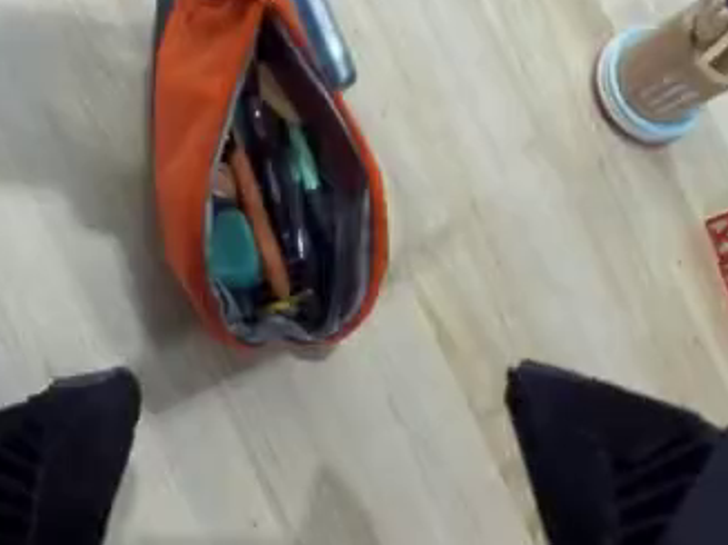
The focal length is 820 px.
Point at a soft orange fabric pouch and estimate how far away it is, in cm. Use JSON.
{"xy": [230, 25], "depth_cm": 39.7}
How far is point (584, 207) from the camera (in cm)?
54.4
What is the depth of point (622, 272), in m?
0.545
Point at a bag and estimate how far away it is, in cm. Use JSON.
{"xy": [270, 194], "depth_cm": 44.1}
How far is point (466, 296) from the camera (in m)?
0.508
